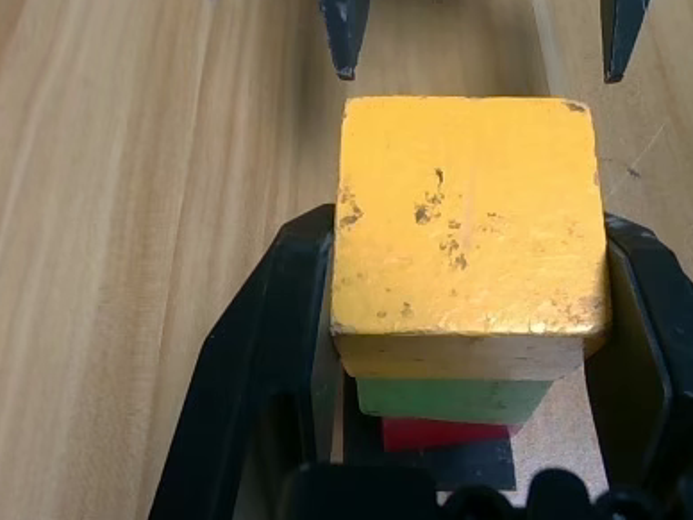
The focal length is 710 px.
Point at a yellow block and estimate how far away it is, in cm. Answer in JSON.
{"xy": [470, 249], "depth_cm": 10.3}
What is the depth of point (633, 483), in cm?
8.7
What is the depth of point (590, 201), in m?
0.105
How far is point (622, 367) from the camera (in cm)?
9.4
